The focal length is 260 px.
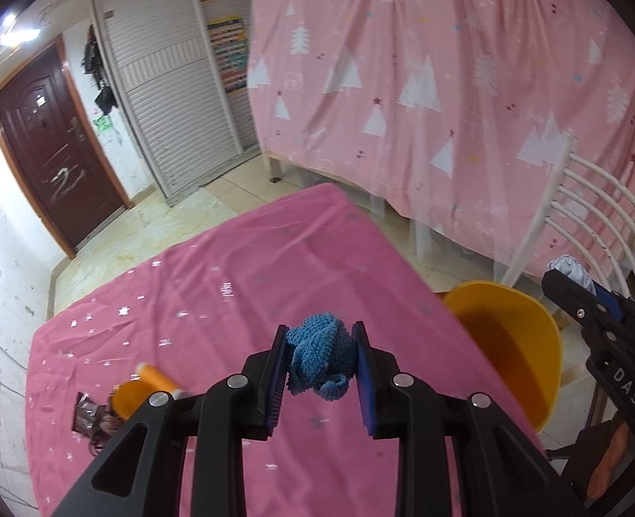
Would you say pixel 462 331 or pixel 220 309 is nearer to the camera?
pixel 462 331

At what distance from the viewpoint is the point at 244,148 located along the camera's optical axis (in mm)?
2115

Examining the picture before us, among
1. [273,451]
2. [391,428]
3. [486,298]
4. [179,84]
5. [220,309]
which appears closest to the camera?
[391,428]

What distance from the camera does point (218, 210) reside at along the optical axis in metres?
1.704

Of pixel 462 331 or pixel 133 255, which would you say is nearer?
pixel 462 331

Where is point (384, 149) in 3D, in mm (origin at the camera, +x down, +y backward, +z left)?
(-463, -1015, -283)

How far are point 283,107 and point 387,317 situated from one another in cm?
140.2

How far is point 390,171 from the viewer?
103.2cm

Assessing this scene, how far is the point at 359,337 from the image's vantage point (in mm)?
103

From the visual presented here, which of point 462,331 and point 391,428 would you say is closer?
point 391,428

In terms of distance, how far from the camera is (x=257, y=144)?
2.184m

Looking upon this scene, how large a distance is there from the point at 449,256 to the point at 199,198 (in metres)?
1.787

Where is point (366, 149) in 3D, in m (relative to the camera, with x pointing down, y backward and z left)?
(-0.490, -1.083, -0.219)

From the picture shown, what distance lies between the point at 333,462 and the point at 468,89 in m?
1.004

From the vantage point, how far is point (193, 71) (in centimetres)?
140.6

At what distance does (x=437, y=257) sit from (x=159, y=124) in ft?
6.581

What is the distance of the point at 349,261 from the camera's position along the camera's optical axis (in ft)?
0.802

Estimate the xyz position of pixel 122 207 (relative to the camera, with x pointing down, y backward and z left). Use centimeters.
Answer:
(-53.1, -202.8, 194.3)

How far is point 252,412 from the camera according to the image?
0.065 m

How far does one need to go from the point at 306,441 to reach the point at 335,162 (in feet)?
4.130

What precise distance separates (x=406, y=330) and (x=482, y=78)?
92.5 centimetres

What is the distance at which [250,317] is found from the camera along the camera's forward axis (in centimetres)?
21.8

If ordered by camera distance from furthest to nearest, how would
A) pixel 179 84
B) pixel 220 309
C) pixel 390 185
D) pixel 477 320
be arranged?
pixel 179 84 > pixel 390 185 > pixel 477 320 > pixel 220 309
